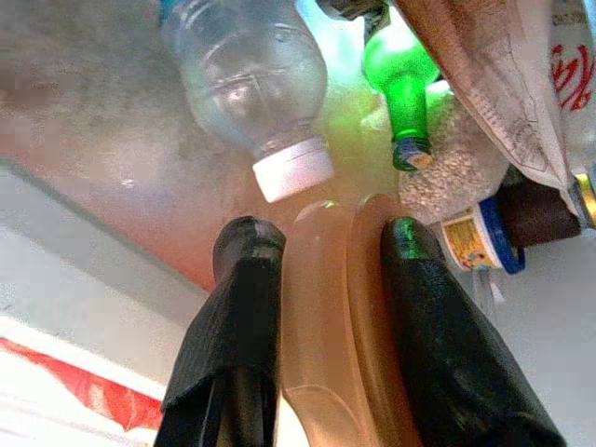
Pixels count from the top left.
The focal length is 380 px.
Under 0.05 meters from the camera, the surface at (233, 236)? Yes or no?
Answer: no
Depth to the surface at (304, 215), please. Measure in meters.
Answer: 0.098 meters
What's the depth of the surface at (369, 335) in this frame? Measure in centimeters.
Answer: 6.9 centimeters
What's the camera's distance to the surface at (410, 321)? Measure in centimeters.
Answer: 6.5 centimeters
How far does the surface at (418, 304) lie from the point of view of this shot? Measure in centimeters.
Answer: 6.6 centimeters
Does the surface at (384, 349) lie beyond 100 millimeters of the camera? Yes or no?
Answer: no
